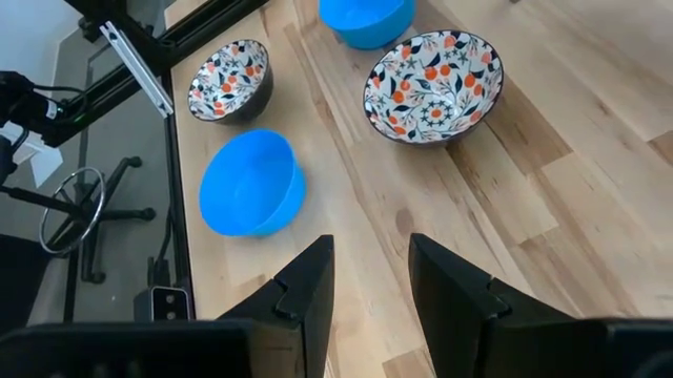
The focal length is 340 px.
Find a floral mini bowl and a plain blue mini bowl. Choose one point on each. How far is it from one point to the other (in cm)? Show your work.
Floral mini bowl: at (433, 87), depth ≈ 34.6 cm
Plain blue mini bowl: at (253, 184), depth ≈ 40.7 cm
Offset in the image plane ≈ 22.2 cm
Depth offset = 40.7 − 34.6 = 6.1 cm
Straight-line distance = √(offset in the image plane² + depth offset²) = √(22.2² + 6.1²) = 23.0 cm
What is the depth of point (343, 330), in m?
0.303
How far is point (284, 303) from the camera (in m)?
0.062
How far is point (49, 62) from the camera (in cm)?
311.5
